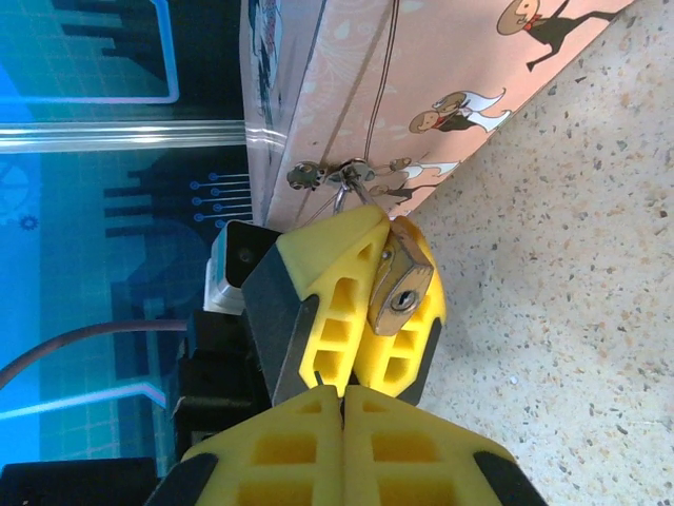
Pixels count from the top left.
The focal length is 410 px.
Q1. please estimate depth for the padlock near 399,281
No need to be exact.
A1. approximately 0.12 metres

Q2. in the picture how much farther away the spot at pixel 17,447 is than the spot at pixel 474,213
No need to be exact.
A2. approximately 0.42 metres

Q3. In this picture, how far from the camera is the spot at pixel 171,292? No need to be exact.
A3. approximately 0.76 metres

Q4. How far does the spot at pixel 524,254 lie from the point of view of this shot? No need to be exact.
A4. approximately 0.18 metres

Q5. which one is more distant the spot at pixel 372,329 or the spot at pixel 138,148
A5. the spot at pixel 138,148

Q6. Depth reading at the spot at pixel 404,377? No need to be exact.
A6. approximately 0.15 metres

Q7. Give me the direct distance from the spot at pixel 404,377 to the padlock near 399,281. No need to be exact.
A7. approximately 0.05 metres

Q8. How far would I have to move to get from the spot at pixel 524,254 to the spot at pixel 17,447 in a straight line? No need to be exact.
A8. approximately 0.78 metres

